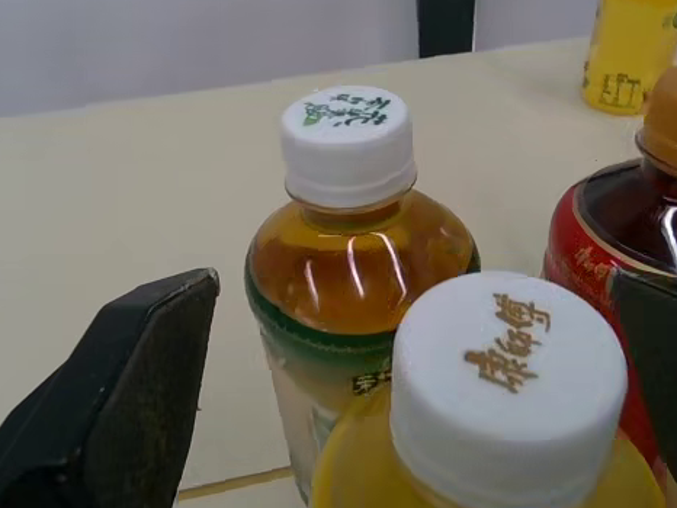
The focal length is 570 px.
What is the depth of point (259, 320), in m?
0.141
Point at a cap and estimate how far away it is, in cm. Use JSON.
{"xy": [507, 386], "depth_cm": 6.6}
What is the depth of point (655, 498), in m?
0.091
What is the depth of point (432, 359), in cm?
6.9
